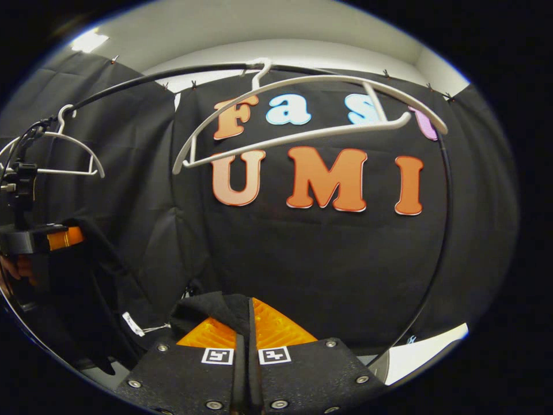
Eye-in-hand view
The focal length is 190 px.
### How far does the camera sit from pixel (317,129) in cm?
87.1 centimeters

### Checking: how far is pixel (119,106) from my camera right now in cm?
66.9 centimeters

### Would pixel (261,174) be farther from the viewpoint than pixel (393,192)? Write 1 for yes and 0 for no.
1

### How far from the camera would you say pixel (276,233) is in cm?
94.1 centimeters

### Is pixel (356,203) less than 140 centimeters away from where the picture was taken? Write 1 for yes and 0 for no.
1

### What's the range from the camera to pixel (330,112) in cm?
84.3 centimeters

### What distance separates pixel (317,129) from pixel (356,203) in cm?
45.9 centimeters

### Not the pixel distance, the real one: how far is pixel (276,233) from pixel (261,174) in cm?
36.3 centimeters

